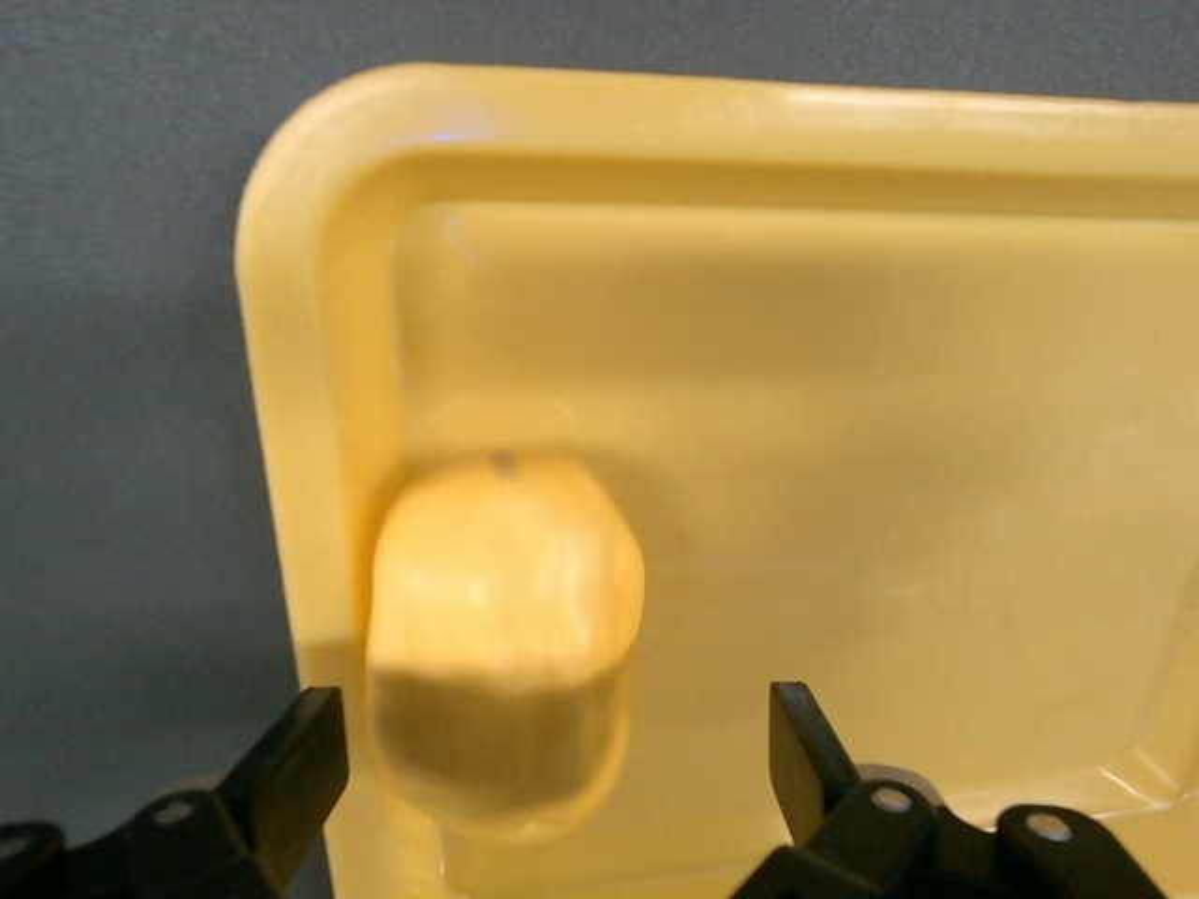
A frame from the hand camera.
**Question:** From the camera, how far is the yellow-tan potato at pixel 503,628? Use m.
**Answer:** 0.15 metres

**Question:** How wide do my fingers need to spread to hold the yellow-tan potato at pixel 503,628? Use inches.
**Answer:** 2 inches

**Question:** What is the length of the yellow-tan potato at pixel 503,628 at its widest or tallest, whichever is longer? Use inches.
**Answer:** 3 inches

